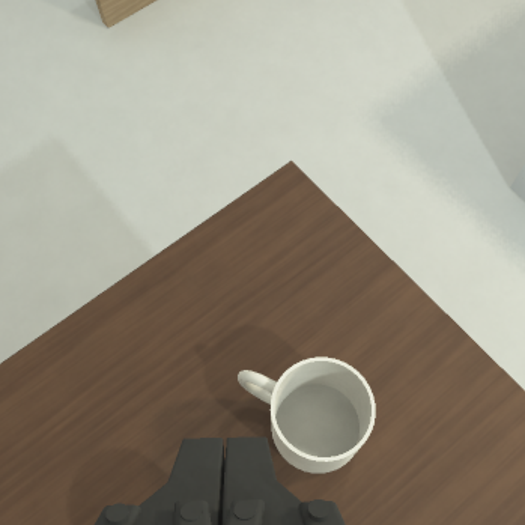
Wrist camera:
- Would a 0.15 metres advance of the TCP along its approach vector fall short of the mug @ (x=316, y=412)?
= yes
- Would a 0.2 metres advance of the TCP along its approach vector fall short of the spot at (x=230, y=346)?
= yes
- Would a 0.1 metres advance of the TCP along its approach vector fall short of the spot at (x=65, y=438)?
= yes
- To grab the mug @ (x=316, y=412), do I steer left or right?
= right
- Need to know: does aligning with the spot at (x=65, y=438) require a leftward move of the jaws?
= yes
